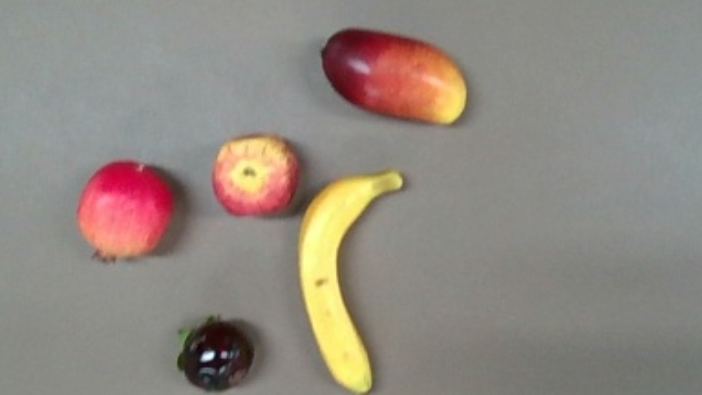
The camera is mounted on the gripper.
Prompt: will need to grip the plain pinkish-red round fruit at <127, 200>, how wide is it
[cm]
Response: About 7.4 cm

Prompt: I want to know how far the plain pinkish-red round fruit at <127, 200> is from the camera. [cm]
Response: About 55.8 cm

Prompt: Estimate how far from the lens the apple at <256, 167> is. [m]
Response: About 0.556 m

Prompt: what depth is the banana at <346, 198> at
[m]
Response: About 0.582 m

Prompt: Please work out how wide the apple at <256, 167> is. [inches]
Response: About 2.7 in

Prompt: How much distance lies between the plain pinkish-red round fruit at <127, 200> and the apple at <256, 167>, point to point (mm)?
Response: About 106 mm

